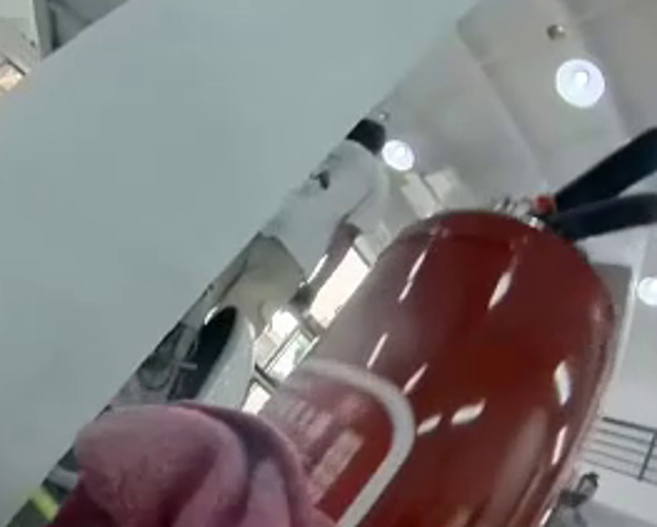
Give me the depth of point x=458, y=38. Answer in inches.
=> 186.7 in.
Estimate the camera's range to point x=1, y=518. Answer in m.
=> 0.220 m.
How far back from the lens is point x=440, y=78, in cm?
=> 520.1 cm.
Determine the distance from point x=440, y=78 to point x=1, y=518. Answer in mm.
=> 6008 mm.
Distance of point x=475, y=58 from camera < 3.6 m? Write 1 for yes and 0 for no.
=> 0
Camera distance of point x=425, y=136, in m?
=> 5.872 m.
